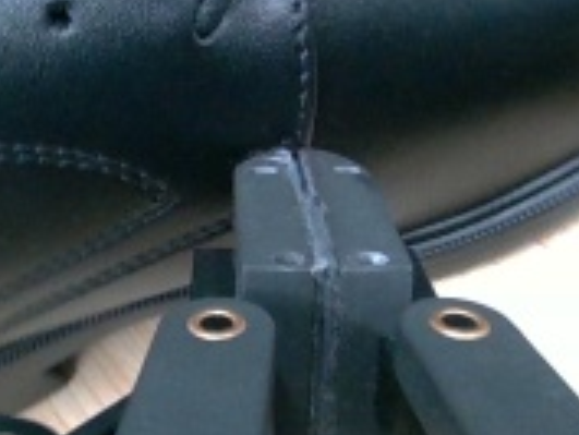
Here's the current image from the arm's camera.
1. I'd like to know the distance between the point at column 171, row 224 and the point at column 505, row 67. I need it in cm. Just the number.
6.0
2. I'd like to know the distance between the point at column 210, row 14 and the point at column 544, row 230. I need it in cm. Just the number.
9.0
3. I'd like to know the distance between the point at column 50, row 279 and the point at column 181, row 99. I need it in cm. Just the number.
3.5
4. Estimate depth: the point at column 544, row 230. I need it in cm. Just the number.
15.1
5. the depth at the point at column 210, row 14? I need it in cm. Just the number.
9.4
